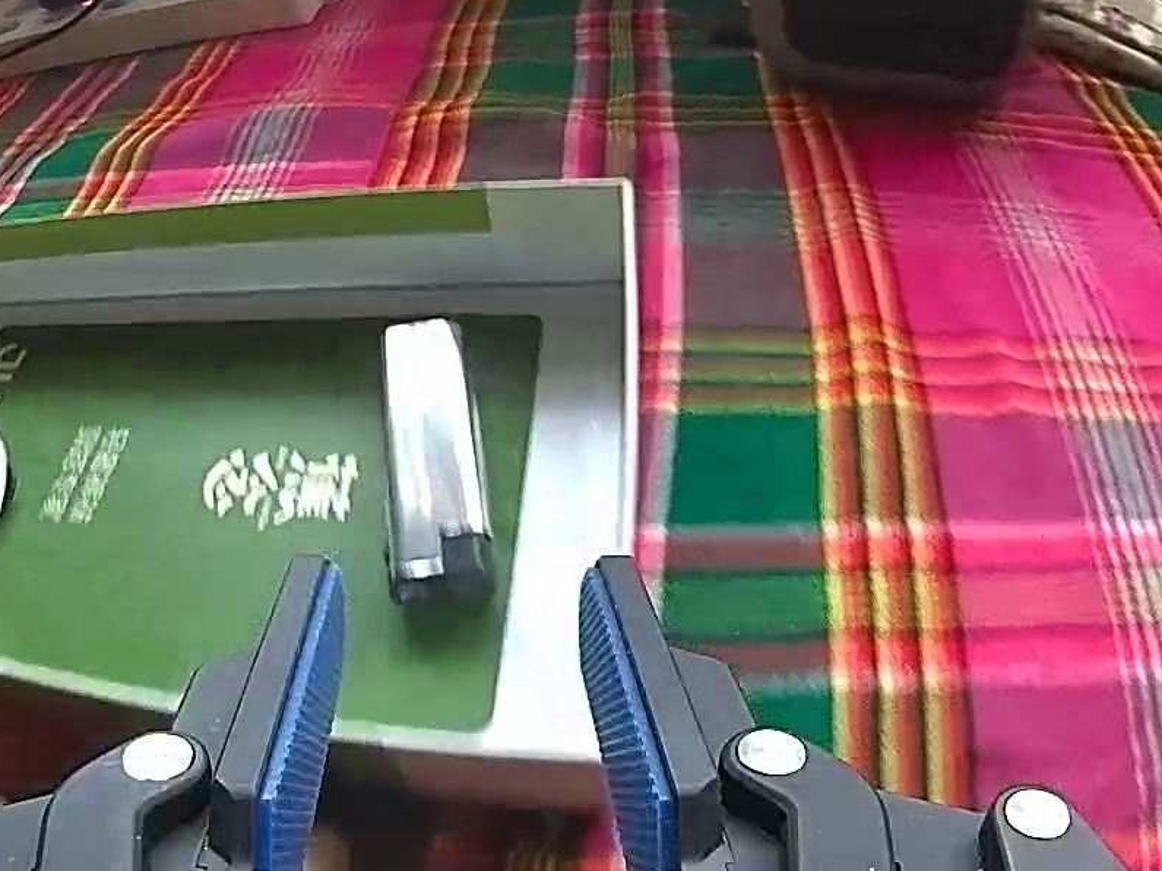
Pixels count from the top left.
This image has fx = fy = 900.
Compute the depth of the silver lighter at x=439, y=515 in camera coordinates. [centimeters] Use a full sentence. The z-distance from the camera to the silver lighter at x=439, y=515 is 19.3 cm.
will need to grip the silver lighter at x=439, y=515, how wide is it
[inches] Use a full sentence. To grasp the silver lighter at x=439, y=515, the gripper must open about 0.8 in.
